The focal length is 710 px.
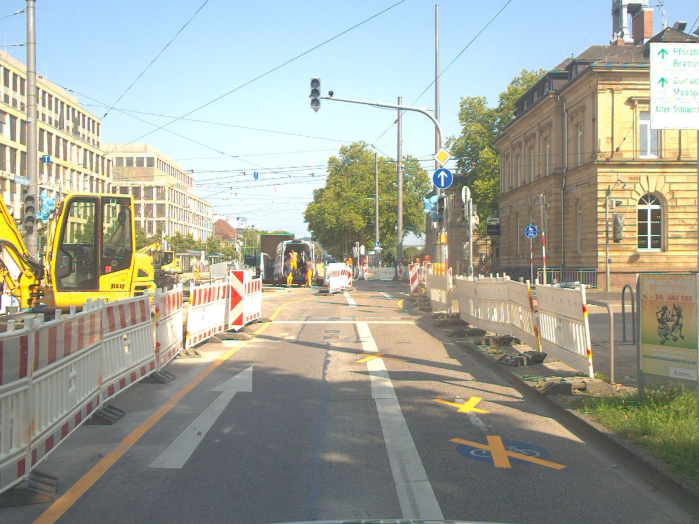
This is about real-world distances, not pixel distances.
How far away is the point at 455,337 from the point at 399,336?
3.73 ft

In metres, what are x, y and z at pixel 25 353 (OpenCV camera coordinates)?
(-2.00, 0.54, 4.41)

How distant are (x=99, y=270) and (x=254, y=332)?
11.3 ft

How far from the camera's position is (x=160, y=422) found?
6591mm

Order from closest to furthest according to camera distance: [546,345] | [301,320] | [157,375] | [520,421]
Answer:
[520,421] < [157,375] < [546,345] < [301,320]

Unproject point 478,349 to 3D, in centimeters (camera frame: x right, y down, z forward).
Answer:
(206, 133, 1126)

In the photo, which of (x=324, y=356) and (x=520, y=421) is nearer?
(x=520, y=421)

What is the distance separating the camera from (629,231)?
33.8m

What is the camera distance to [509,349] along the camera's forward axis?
36.0 feet

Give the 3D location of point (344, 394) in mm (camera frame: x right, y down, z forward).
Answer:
(-57, 1433, 8040)

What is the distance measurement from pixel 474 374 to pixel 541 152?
35546mm

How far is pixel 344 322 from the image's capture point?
16798mm

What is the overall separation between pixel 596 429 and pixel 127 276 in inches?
347

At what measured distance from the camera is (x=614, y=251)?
33.9 metres

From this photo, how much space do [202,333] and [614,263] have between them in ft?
87.6

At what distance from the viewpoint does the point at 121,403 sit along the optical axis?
732cm

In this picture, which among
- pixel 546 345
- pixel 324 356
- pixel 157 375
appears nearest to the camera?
pixel 157 375

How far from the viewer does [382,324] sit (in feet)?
53.4

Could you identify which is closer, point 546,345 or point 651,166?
point 546,345

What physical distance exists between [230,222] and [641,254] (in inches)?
1047

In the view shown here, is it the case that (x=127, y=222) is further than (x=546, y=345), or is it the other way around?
(x=127, y=222)

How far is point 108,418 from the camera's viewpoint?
6517 millimetres

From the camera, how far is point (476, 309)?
14613 mm
